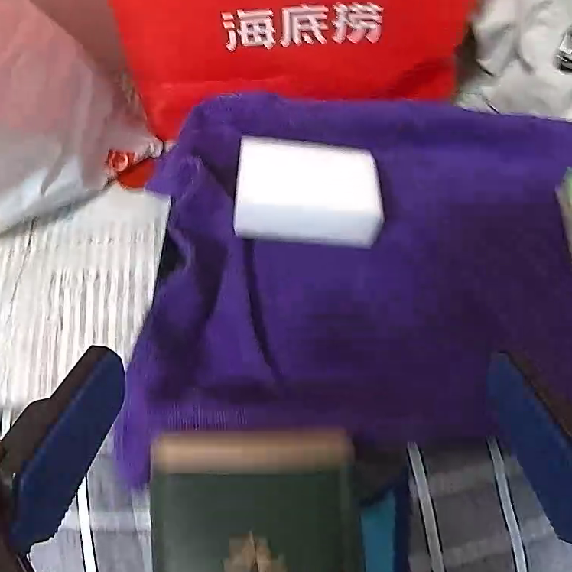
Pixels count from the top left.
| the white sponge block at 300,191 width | 8.0 centimeters |
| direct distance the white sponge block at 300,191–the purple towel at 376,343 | 9.1 centimeters |
